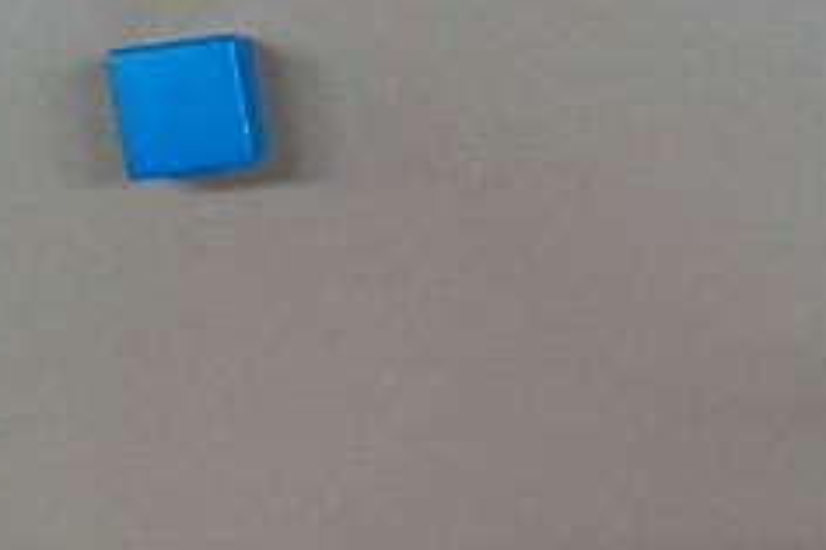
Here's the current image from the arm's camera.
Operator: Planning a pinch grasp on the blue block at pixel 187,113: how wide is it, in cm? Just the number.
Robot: 5.3
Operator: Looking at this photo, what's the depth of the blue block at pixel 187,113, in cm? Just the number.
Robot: 51.2
